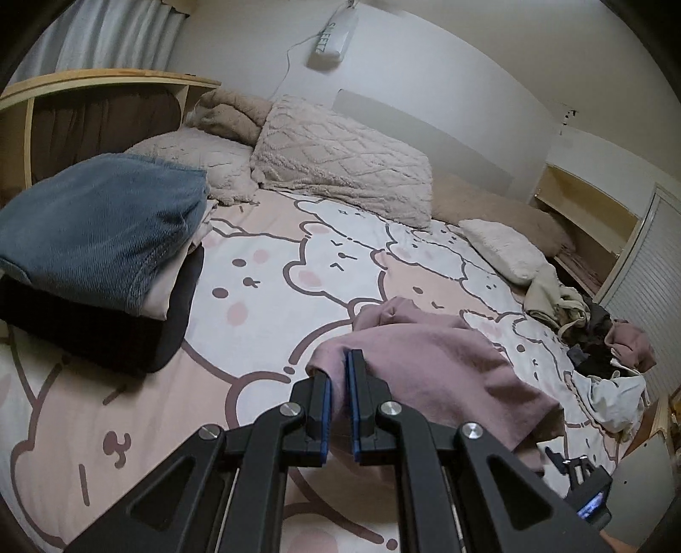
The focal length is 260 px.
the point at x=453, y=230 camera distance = 39.9in.
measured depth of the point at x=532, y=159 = 46.7in.
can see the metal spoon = No.
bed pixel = x=264, y=297
